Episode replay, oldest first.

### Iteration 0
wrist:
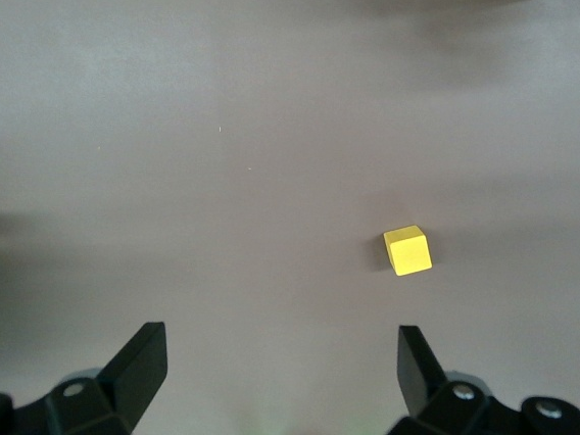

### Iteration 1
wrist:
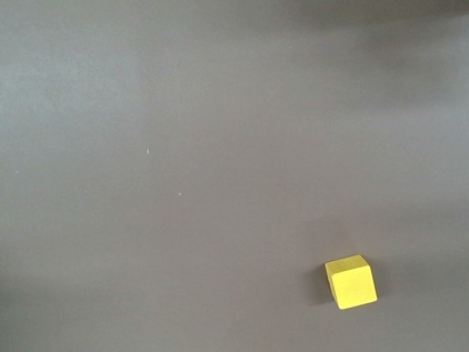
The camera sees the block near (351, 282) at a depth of 53.7 cm.
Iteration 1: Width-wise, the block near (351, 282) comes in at 5.6 cm.
